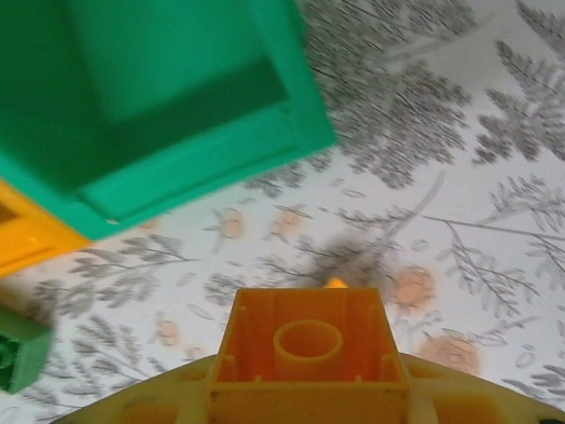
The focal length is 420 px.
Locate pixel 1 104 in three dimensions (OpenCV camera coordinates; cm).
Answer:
(-10.4, -4.0, 15.9)

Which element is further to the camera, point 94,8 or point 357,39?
point 94,8

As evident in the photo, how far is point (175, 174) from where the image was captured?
174mm

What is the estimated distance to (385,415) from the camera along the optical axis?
0.233ft

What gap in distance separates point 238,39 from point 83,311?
0.169m

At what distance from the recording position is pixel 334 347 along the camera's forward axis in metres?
0.082

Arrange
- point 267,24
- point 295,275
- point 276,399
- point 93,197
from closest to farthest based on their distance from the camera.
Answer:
point 276,399
point 267,24
point 93,197
point 295,275

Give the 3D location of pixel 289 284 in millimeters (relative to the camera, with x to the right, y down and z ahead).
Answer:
(4, 36, 210)

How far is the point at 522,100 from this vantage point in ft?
0.587

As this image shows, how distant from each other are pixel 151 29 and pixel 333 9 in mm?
91

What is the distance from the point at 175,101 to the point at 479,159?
14.7 cm

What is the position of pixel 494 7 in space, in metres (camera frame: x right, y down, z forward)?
(0.093, -0.090, 0.179)

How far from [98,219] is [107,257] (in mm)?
56

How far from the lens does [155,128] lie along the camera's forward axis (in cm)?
21.4

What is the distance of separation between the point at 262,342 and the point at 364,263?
0.112 metres

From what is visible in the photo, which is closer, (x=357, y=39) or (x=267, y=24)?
(x=267, y=24)

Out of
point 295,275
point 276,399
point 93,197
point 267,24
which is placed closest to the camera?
point 276,399

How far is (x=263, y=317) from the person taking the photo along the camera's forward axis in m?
0.096

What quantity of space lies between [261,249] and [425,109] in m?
0.103

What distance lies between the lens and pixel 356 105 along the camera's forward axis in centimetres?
19.6

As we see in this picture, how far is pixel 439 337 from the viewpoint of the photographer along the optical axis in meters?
0.194

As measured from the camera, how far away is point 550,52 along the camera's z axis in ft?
0.575

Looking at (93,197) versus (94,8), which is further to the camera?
(94,8)
